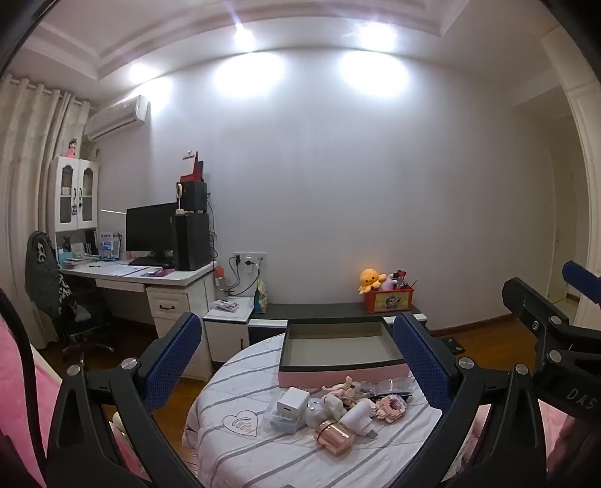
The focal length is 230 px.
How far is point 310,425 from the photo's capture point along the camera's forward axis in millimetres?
293

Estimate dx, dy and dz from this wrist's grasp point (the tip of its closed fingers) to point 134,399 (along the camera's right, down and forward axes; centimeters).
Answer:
(-4.8, 1.1, -8.5)

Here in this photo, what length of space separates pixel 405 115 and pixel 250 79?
1303 millimetres

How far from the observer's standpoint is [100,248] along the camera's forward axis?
66.34 inches

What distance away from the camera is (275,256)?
166.0 centimetres

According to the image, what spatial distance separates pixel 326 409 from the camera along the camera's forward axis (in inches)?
12.07

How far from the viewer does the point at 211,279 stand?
153.8 cm

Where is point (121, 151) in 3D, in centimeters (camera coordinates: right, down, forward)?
(-169.5, -93.0, 164.0)

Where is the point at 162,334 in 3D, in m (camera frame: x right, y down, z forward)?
(-0.826, 0.546, 1.204)

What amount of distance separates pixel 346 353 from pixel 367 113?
5.517 feet

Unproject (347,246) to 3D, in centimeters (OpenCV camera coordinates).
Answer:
(37.4, -0.5, 162.6)

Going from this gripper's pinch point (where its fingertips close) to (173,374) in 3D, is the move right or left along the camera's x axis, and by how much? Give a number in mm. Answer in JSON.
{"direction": "left", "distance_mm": 50}

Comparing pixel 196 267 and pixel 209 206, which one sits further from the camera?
pixel 209 206

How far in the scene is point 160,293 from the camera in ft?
3.810

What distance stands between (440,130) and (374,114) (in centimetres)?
60.5

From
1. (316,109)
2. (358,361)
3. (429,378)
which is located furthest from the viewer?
(316,109)

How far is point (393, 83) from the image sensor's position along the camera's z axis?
146.1 centimetres

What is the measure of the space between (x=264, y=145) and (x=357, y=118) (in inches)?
29.11

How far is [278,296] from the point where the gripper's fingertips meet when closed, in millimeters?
1606

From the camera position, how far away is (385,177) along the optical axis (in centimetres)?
155.6

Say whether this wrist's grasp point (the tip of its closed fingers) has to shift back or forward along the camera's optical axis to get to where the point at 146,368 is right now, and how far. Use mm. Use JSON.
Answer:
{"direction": "back", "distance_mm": 67}

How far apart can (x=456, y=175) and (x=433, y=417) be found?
6.190 feet

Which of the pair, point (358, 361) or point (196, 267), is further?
point (196, 267)

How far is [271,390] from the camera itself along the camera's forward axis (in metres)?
0.400

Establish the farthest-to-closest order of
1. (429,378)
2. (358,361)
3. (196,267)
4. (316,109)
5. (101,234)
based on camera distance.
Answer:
(101,234) > (316,109) > (196,267) > (358,361) > (429,378)

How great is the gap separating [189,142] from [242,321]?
144.2 cm

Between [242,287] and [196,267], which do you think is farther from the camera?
[242,287]
